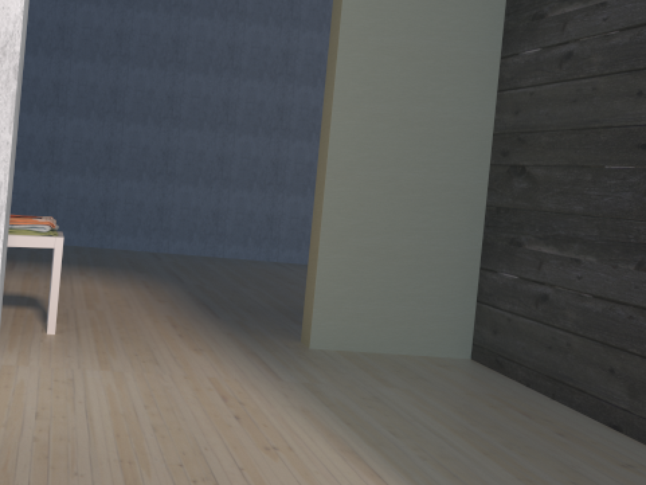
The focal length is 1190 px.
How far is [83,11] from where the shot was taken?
33.8 feet

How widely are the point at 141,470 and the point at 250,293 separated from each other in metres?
4.74

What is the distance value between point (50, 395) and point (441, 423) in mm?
1308

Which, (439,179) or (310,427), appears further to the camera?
(439,179)

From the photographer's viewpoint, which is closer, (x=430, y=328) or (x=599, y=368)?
(x=599, y=368)

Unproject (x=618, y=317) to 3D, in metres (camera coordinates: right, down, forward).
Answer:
(1.06, 0.27, 4.31)

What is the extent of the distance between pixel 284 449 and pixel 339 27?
2.58 m

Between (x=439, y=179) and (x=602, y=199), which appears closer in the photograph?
(x=602, y=199)

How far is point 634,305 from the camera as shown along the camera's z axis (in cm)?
420

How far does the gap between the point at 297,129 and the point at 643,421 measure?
23.1 feet

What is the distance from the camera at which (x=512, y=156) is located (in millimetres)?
5407

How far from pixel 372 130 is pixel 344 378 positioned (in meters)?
1.29

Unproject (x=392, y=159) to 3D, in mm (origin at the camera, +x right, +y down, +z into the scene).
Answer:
(326, -390, 5567)

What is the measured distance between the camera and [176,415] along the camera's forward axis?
12.4ft

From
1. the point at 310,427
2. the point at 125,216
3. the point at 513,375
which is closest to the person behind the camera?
the point at 310,427

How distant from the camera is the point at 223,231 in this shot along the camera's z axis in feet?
35.2

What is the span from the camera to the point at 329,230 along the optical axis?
552 centimetres

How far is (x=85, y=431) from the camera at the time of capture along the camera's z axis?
3423 millimetres

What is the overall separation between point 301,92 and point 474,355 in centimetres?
553

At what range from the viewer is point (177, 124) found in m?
10.6

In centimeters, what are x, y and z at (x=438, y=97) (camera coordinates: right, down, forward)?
(54, -68, 559)

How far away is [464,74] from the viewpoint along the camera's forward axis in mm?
5613

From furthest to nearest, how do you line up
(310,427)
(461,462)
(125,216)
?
(125,216) → (310,427) → (461,462)
